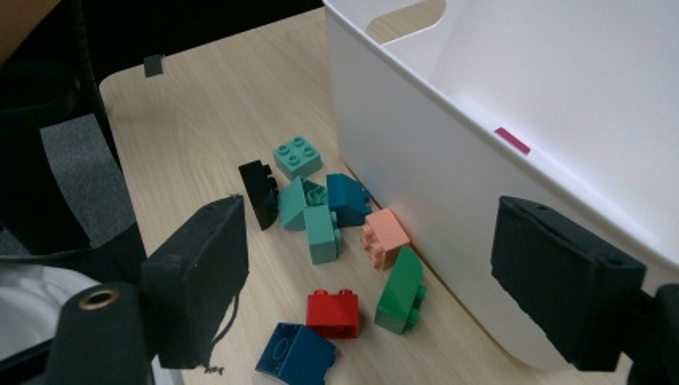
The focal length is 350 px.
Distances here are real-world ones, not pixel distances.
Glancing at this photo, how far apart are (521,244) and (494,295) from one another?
0.124 m

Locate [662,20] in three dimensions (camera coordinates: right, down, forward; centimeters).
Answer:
(20.0, -10.7, 21.4)

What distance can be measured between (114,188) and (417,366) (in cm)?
119.7

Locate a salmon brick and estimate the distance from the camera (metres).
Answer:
(383, 238), 0.241 metres

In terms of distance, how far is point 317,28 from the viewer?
0.480m

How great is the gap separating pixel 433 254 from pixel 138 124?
0.329 meters

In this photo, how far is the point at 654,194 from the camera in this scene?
249 millimetres

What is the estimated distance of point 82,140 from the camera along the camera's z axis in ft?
4.151

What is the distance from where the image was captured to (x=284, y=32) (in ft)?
1.556

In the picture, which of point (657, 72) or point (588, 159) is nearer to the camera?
point (657, 72)

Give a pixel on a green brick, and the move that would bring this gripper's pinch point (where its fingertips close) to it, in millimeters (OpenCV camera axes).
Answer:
[404,289], offset (33, 52, 106)

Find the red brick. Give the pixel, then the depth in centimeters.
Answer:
(333, 312), 21.2 centimeters

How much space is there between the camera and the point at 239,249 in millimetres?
88

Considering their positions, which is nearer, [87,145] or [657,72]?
[657,72]

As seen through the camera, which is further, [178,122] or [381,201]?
[178,122]

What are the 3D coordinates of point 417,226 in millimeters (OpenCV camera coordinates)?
(53, 22, 235)

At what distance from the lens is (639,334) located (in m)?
0.060

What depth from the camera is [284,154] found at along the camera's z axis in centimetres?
30.9

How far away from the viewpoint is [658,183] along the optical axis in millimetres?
246

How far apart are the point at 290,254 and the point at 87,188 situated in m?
1.161
